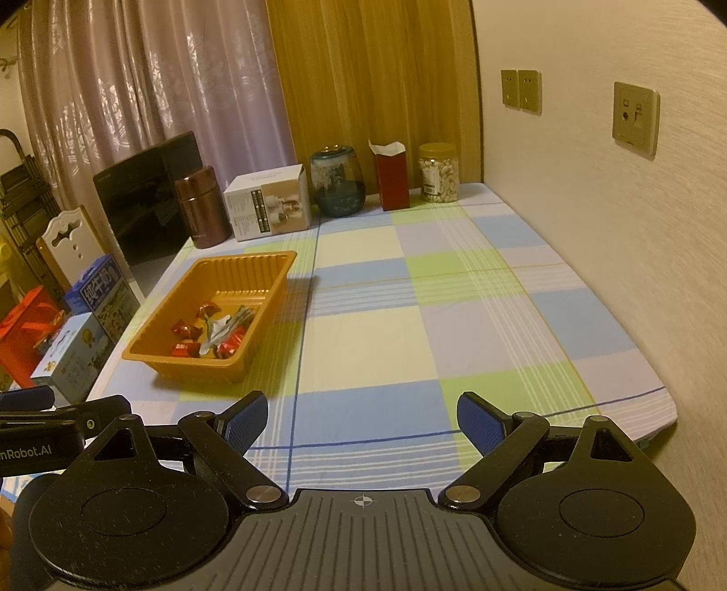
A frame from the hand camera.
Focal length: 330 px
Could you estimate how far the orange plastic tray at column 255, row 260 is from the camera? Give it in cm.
57.9 centimeters
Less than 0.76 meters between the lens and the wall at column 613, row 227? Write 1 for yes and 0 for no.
1
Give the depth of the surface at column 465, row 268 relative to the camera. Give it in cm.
56.7 centimeters
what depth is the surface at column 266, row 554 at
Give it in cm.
4.2 centimeters
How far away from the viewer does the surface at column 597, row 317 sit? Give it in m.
0.421 meters
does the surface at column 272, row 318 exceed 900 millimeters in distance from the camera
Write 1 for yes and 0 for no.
0
